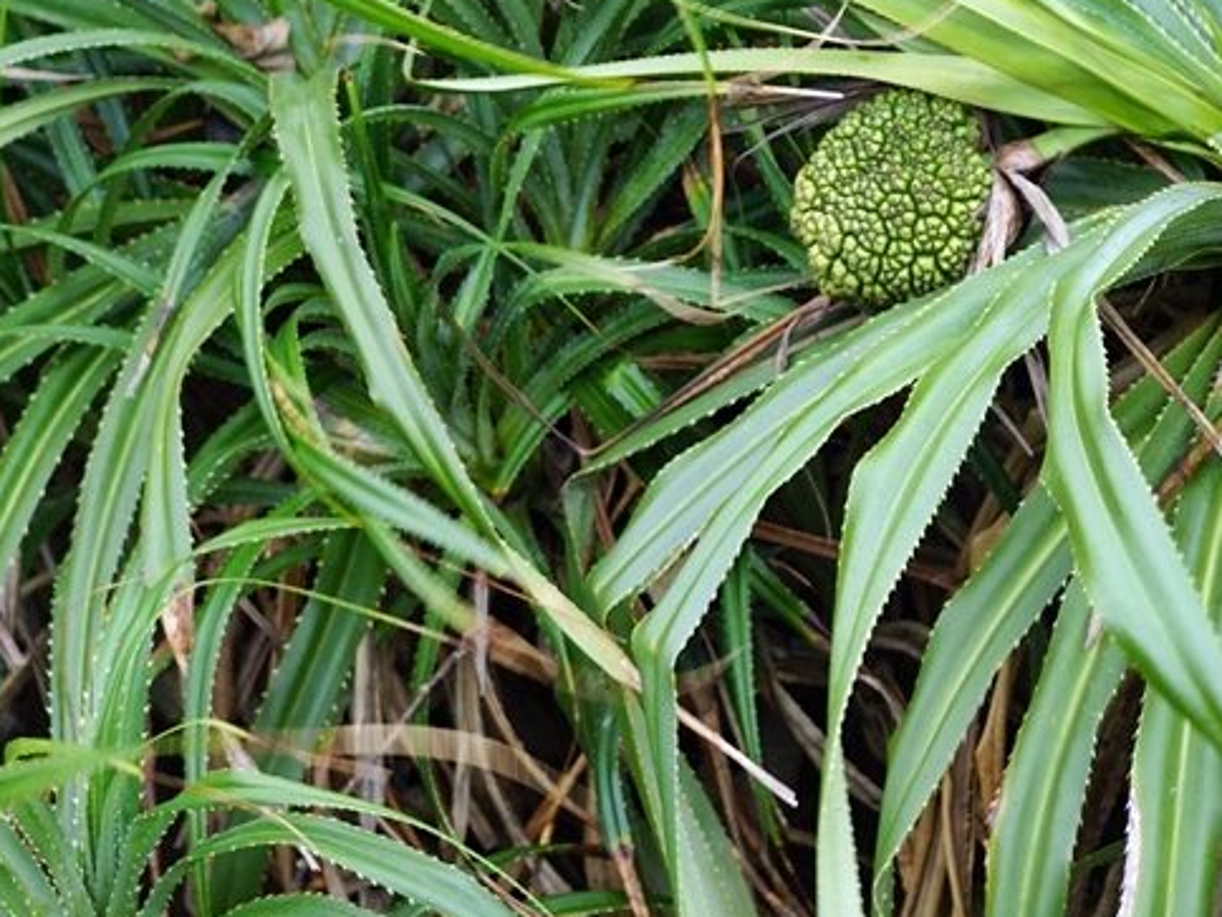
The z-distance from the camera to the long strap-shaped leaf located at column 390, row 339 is 2.10 m.
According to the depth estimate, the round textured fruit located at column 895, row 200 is 2.11 m from the camera.
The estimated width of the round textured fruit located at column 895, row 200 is 0.17 m.
